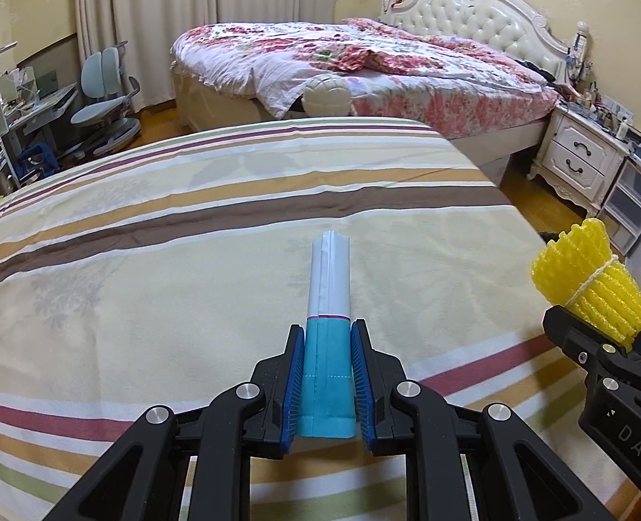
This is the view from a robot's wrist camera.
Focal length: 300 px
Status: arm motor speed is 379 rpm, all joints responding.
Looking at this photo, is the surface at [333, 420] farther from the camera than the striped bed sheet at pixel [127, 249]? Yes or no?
No
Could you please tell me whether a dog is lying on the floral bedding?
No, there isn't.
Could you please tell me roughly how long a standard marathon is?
A standard marathon is about 42.2 kilometres long.
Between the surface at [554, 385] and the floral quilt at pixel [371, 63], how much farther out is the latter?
0.462 meters
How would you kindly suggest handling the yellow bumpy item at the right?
Hold it gently so that its soft-looking, bumpy surface isn't crushed.
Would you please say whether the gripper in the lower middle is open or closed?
Partly open, around an item
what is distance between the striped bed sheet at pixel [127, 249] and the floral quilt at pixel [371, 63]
0.654 meters
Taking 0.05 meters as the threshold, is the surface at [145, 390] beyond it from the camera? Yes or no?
Yes
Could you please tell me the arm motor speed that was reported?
The reported arm motor speed is 379 rpm.
